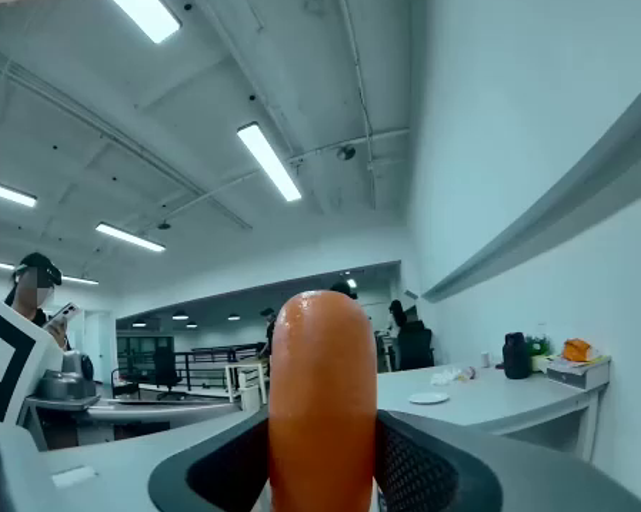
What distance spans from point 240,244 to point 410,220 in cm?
293.0

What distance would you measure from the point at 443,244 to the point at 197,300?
419.2 centimetres

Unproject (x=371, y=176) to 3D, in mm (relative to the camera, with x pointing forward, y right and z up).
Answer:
(2714, 642, 1028)

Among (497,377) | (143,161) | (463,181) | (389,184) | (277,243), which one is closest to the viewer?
(497,377)

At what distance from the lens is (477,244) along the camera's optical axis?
1.215m

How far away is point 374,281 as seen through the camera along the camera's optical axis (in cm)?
526.9

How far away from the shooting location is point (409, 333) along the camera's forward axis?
264.8 centimetres

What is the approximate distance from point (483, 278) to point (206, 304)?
17.499 ft

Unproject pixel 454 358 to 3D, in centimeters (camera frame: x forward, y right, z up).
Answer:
(193.0, 147.2, -105.9)

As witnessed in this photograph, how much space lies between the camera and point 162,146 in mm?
2103

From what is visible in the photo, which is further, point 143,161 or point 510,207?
point 143,161

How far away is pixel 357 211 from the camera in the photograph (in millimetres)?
3603

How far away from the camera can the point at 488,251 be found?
1231 mm

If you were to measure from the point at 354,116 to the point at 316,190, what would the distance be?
117.7cm

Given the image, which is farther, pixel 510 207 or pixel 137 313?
pixel 137 313

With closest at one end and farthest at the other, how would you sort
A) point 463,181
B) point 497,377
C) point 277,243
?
point 497,377 < point 463,181 < point 277,243

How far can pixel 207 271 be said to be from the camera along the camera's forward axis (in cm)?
395.2

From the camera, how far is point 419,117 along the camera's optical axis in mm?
1771

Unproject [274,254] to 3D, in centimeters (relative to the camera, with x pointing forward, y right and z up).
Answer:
(373.6, -79.1, 3.5)

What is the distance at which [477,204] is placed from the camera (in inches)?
45.70

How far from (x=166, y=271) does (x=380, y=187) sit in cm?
458.8

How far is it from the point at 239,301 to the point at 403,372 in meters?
4.262
